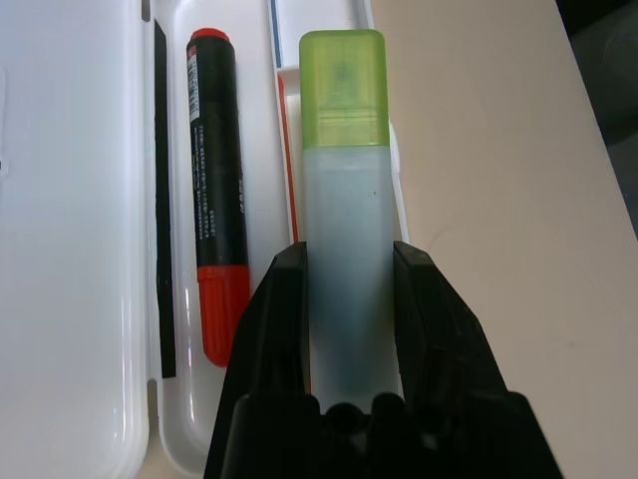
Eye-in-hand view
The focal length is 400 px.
1. So how far away from us is point <314, 377> in this picture in centimeters? Leave out the unit.
11.2
2. I want to know how far the pale stick at <346, 219> is from the camera. Give it in centimeters. Leave out the unit.
10.7
3. What's the depth of point <94, 381> in this frame in centimeters? Leave out the unit.
11.5
4. Work out how far the marker at <213, 211> is from the camera's viewpoint. Give it in centimeters. Leave out the unit.
13.4
5. Less than 20 centimetres from the camera: is that where point <143, 122> is?
Yes.
6. Does the camera see point <570, 279> at a greater distance than point <381, 27>?
No.
7. Where along the depth axis is point <157, 346>, counting from the camera in centimeters? Leave out the unit.
12.8
8. What's the camera depth reading for point <135, 121> in centimeters? Leave out the unit.
14.5
